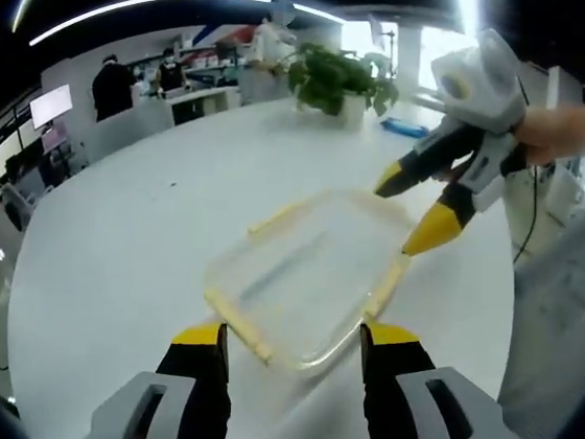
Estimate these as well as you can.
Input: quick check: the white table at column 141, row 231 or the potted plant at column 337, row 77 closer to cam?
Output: The white table
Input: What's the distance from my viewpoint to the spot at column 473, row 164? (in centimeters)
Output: Approx. 12.4 cm
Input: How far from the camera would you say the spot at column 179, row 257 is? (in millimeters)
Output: Approx. 250 mm
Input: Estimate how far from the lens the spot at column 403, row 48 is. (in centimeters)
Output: Approx. 286.6 cm
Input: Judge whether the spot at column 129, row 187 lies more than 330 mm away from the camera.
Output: Yes
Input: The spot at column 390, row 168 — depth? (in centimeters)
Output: Approx. 21.2 cm
